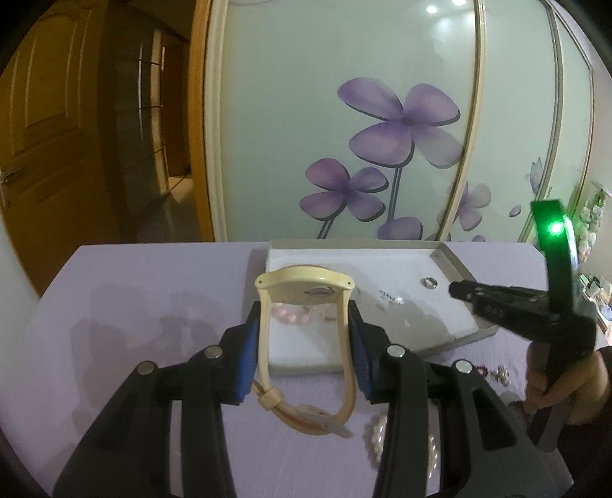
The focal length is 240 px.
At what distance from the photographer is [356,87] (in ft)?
1.671

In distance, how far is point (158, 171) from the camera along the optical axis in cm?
208.9

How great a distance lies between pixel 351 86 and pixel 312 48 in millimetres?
150

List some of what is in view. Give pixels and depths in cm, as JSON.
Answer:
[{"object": "smooth cream plastic watch", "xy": [304, 285], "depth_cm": 10.9}]

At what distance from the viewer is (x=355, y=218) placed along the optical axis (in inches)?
29.56

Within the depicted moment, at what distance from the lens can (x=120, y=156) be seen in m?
1.270

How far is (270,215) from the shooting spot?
2.324ft

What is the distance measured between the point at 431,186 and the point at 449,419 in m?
0.816

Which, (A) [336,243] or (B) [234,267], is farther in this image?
(A) [336,243]

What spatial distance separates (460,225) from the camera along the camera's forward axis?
87.1cm

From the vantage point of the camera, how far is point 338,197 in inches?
27.62

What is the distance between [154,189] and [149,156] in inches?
14.10

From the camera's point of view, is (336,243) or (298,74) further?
(298,74)

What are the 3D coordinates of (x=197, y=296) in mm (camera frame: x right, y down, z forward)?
(-132, 57, 263)

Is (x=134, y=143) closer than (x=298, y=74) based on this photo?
No

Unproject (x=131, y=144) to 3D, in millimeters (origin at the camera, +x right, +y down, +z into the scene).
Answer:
(-1462, -887, 1421)

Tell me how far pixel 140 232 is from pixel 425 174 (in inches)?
84.51

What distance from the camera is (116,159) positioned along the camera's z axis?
1.223 meters
